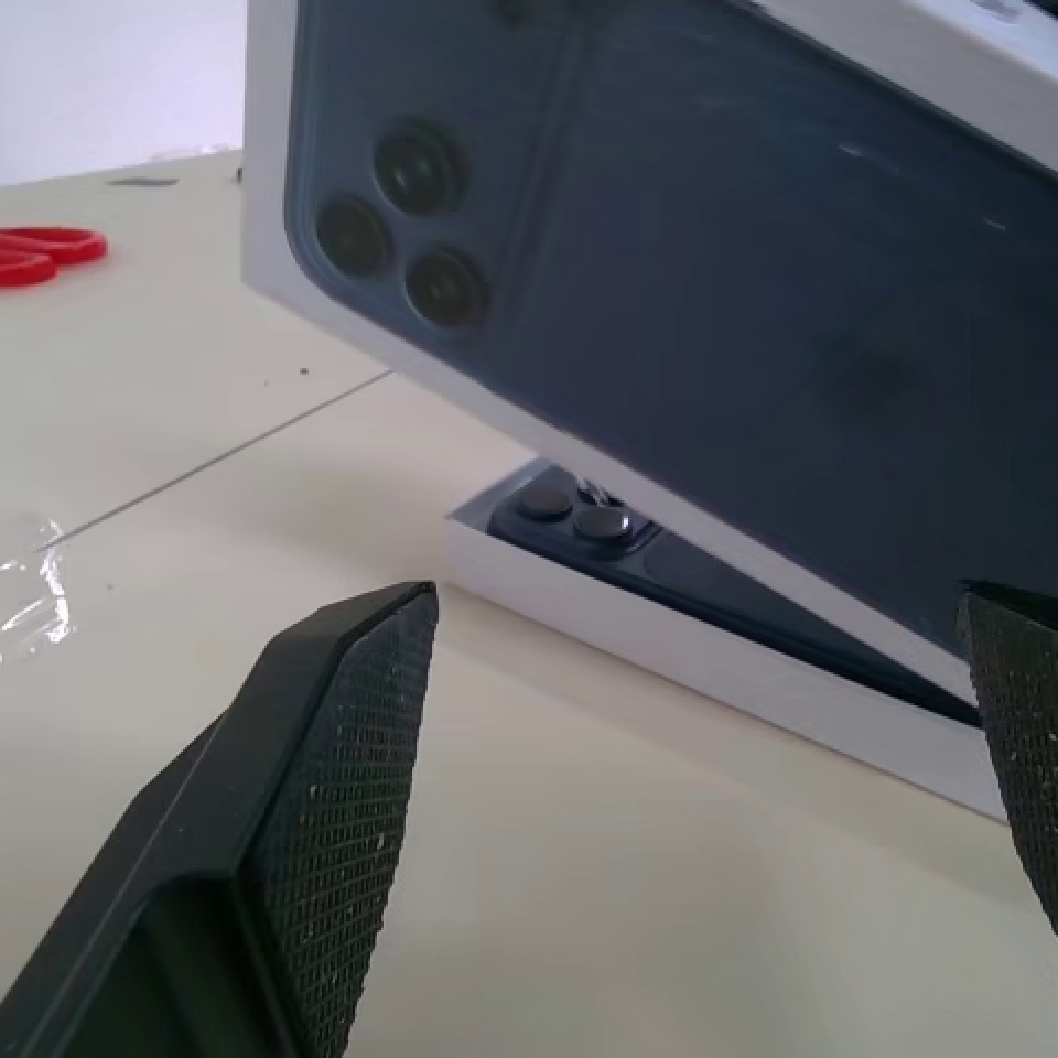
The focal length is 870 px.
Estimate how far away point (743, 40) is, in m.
0.117
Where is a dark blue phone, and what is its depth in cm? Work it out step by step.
Pixel: (845, 413)
Edges: (667, 486), (888, 86)
Size in the image = √((888 - 667)² + (486 - 86)²) = 457 px
Real size ≈ 7.7 cm
Depth = focal length × real size / size in the image = 870 × 7.7 / 457 = 14.7 cm
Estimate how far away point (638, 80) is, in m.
0.126
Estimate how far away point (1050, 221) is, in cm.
11.2
